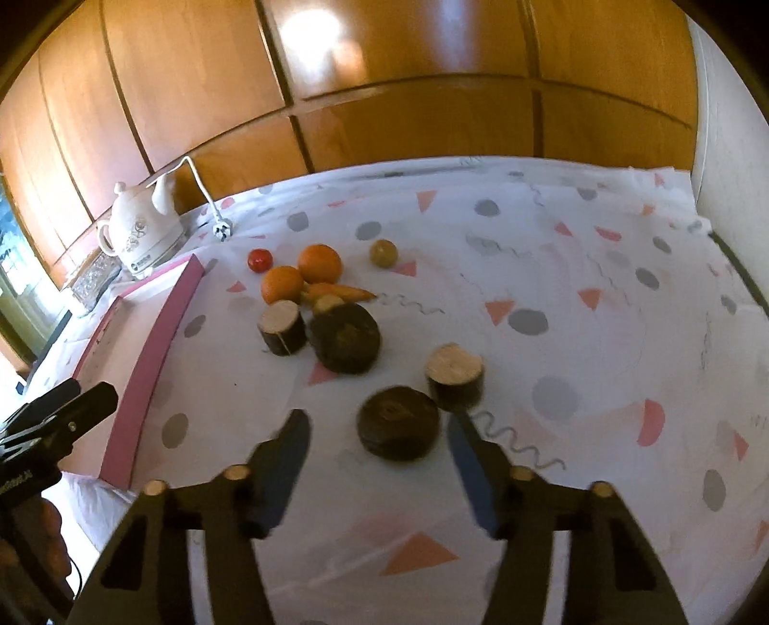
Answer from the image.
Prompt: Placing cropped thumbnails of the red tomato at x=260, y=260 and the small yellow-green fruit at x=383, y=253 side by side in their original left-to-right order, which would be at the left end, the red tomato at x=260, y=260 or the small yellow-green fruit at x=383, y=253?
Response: The red tomato

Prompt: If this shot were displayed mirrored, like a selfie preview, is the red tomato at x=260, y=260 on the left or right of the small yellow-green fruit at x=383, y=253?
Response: Right

